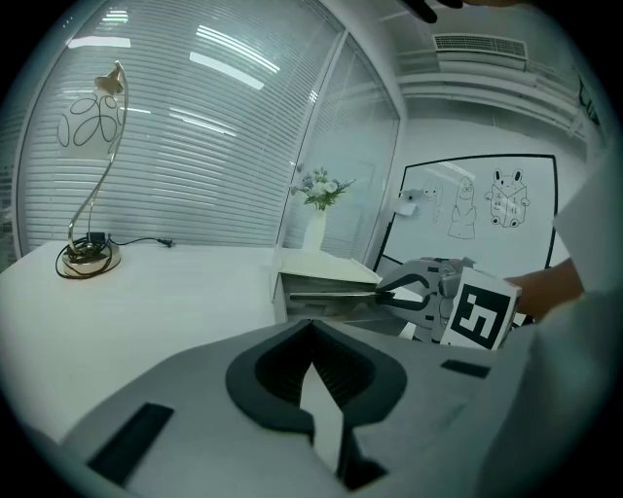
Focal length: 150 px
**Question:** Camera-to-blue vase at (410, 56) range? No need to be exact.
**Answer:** I can't tell, because I don't see any blue vase.

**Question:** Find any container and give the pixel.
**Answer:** (327, 265)

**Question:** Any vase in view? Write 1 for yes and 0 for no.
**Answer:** 1

